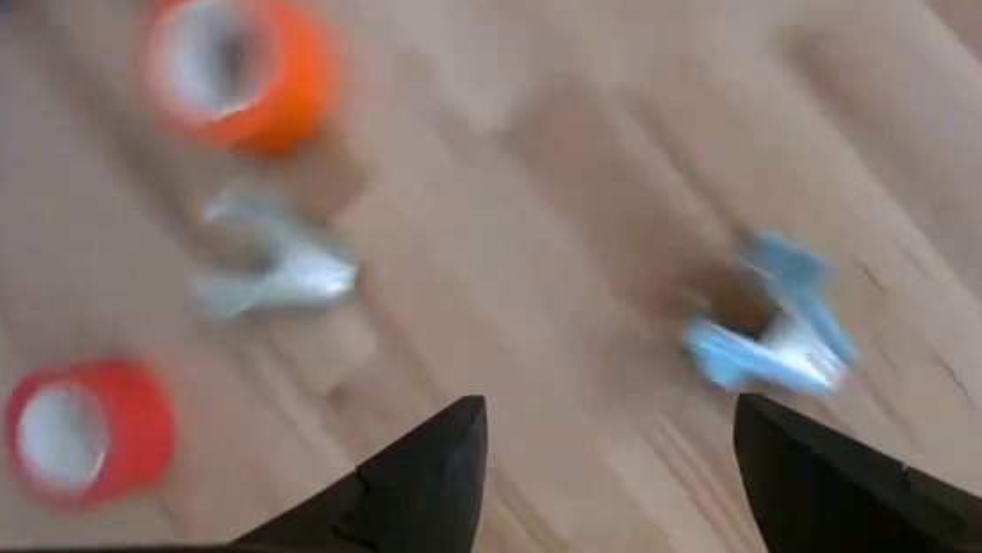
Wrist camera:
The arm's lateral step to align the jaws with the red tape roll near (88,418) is 21.3 cm to the left.
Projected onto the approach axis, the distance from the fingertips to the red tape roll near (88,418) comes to 11.5 cm.
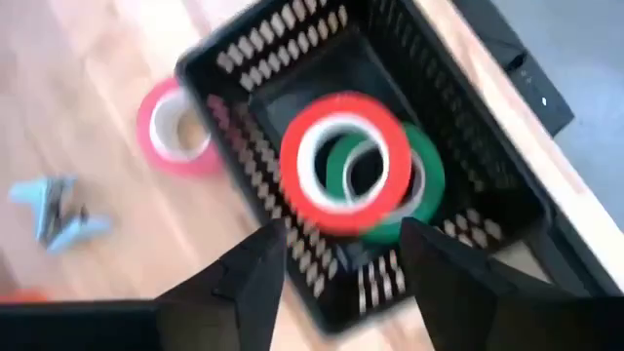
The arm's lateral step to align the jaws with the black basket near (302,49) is 1.9 cm to the left.
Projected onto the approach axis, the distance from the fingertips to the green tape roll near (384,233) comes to 4.8 cm.
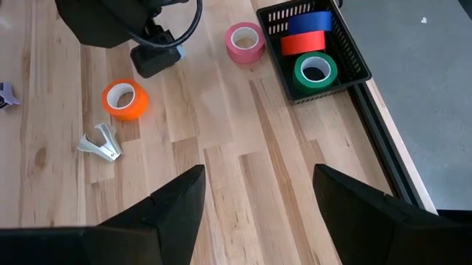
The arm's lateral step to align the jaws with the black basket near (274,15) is 4.2 cm to the right.
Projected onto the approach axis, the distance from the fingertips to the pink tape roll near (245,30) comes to 31.9 cm.
